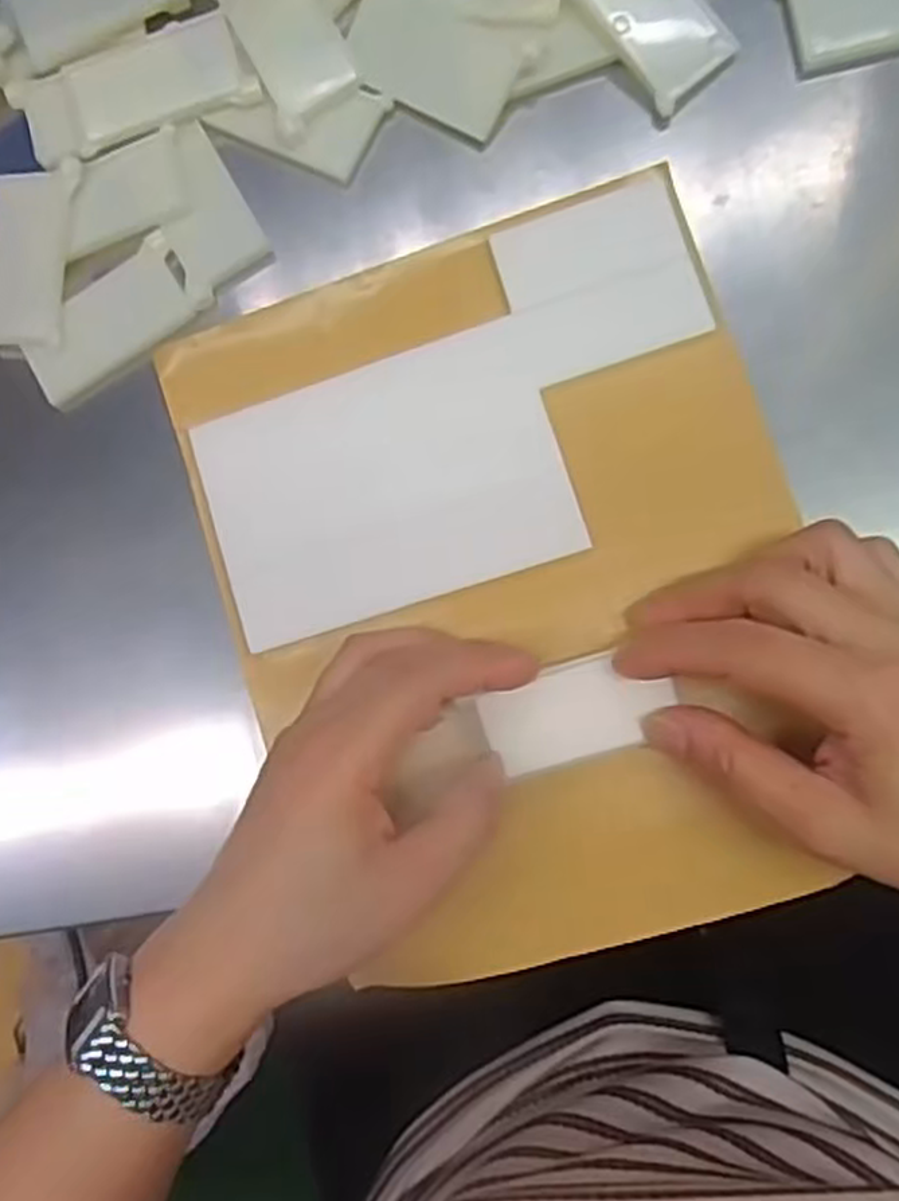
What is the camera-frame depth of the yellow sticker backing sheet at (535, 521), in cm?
36.3
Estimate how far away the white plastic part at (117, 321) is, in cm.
39.9
